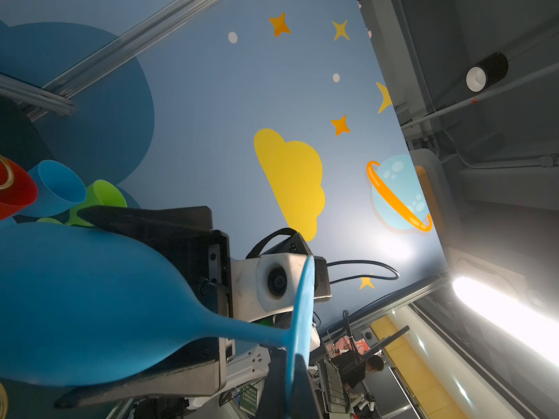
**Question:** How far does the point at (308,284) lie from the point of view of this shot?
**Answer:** Approximately 0.109m.

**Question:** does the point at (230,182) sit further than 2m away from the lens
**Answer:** No.

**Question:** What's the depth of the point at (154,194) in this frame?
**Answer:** Approximately 0.749m.

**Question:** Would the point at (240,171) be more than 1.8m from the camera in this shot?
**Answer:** No.

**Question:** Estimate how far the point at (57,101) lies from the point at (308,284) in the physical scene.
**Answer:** Approximately 0.879m.

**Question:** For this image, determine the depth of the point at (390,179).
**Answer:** Approximately 0.760m.

